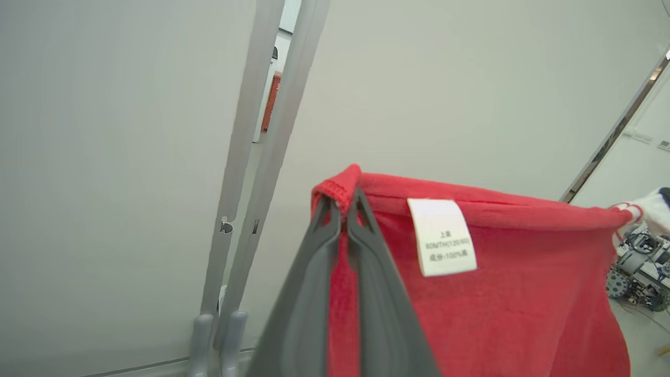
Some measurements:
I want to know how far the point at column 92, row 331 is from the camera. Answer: Around 462 mm.
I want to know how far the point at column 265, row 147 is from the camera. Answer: Around 408 mm.
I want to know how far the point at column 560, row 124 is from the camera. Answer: Around 617 mm.
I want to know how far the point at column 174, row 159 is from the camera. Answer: Around 367 mm.
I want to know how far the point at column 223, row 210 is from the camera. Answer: Around 444 mm.
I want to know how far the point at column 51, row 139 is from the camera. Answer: Around 303 mm.
